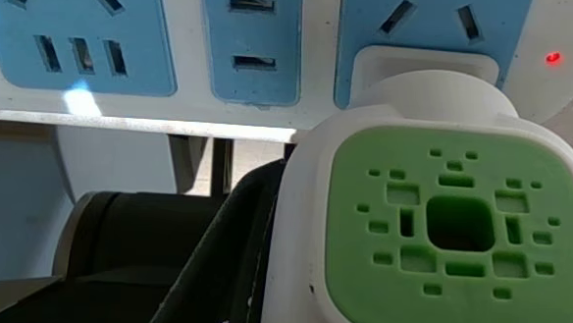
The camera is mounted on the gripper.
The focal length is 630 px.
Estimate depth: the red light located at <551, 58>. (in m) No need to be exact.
0.13

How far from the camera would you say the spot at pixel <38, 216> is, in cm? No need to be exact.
108

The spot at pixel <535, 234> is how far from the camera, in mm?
82

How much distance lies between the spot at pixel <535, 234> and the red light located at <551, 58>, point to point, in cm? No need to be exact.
6

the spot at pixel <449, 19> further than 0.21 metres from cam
no

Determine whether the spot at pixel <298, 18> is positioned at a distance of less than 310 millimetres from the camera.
yes

